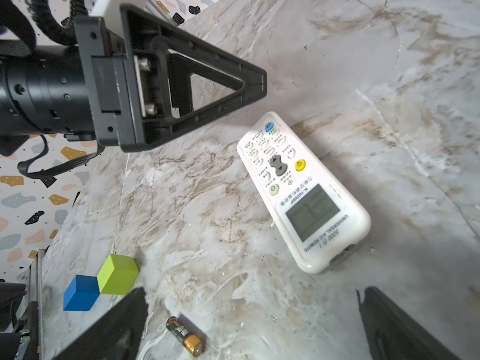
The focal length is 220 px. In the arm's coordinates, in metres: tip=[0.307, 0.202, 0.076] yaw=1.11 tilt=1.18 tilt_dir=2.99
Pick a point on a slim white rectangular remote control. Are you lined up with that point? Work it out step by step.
Slim white rectangular remote control: at (322, 219)
Spot straight below the gripper: (312, 310)
Offset right in the picture ≈ 0.023 m
Offset up in the picture ≈ 0.042 m
Picture right, in the arm's axes = (cos(yaw), sin(yaw)) = (cos(1.11), sin(1.11)) = (0.445, 0.896)
Picture up, in the arm's axes = (-sin(yaw), cos(yaw)) = (-0.896, 0.445)
Move = offset right × picture right + offset up × picture up = 0.023 × (0.445, 0.896) + 0.042 × (-0.896, 0.445) = (-0.027, 0.039) m
Target = tip + move = (0.307, 0.202) + (-0.027, 0.039) = (0.280, 0.241) m
Length of the move = √((-0.027)² + 0.039²) = 0.047 m
Lined up (within 0.02 m)? 0.047 ≥ 0.02, so no
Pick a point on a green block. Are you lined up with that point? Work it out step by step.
Green block: at (119, 272)
Spot straight below the gripper: (312, 310)
Offset right in the picture ≈ -0.217 m
Offset up in the picture ≈ 0.045 m
Picture right, in the arm's axes = (cos(yaw), sin(yaw)) = (cos(1.11), sin(1.11)) = (0.445, 0.896)
Picture up, in the arm's axes = (-sin(yaw), cos(yaw)) = (-0.896, 0.445)
Move = offset right × picture right + offset up × picture up = -0.217 × (0.445, 0.896) + 0.045 × (-0.896, 0.445) = (-0.137, -0.174) m
Target = tip + move = (0.307, 0.202) + (-0.137, -0.174) = (0.170, 0.028) m
Length of the move = √((-0.137)² + (-0.174)²) = 0.221 m
Lined up (within 0.02 m)? 0.221 ≥ 0.02, so no
